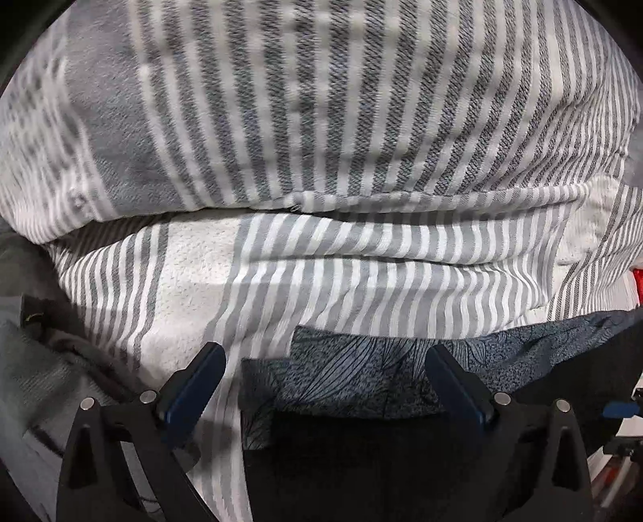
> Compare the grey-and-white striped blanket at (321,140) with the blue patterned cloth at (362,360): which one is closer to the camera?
The grey-and-white striped blanket.
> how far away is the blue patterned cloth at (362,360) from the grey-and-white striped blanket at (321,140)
Approx. 12.2 centimetres.
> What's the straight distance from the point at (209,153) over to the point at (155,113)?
Approx. 3.6 centimetres.
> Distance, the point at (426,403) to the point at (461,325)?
Approx. 6.4 centimetres.
